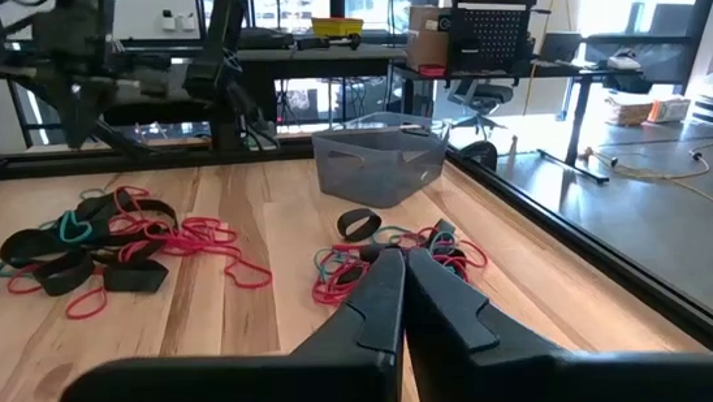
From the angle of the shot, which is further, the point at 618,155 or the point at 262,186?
the point at 618,155

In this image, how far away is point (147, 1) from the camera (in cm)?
265.7

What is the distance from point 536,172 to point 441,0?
5.214 feet

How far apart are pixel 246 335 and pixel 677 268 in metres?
2.328

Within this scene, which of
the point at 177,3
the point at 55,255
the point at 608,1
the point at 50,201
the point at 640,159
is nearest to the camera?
the point at 55,255

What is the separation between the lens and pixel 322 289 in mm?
387

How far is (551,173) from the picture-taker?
3161 mm

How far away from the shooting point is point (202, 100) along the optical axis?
0.640 meters

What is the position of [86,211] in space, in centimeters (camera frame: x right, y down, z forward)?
(-30.3, 1.2, 47.9)

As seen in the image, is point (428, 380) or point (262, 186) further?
point (262, 186)

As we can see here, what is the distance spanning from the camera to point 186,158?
692mm

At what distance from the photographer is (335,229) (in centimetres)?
49.7

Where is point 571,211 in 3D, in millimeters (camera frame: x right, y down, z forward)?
(1335, 64, 2570)

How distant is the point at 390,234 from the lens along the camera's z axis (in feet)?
1.591

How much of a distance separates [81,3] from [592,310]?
588mm

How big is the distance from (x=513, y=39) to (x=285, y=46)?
1.684 m

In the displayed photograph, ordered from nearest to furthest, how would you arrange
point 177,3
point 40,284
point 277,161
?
point 40,284
point 277,161
point 177,3

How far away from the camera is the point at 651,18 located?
4139mm

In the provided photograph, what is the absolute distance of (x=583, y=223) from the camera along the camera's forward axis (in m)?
2.423

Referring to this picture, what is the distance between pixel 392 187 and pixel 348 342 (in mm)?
481

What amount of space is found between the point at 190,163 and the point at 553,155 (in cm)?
333.1

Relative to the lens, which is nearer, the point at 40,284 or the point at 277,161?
the point at 40,284

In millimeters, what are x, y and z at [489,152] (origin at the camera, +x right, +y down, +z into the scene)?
(225, -81, 703)
